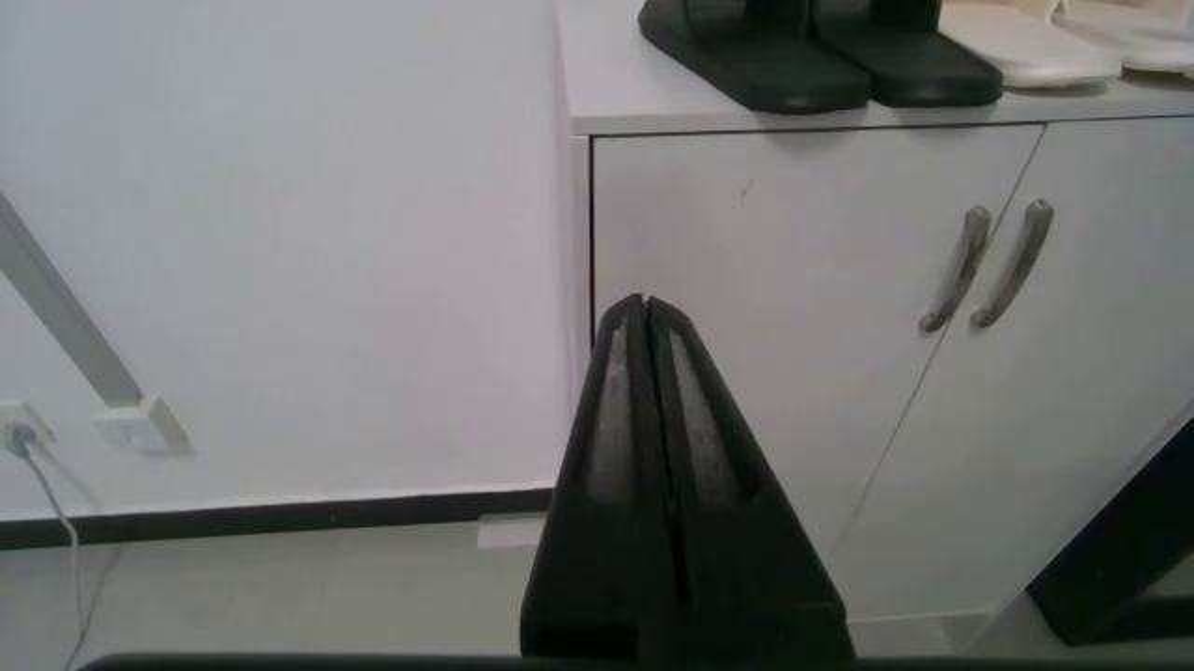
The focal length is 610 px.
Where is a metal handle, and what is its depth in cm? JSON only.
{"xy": [1038, 215], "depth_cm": 35.2}
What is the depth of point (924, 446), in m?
0.500
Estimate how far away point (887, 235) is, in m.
0.365
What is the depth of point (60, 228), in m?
0.603
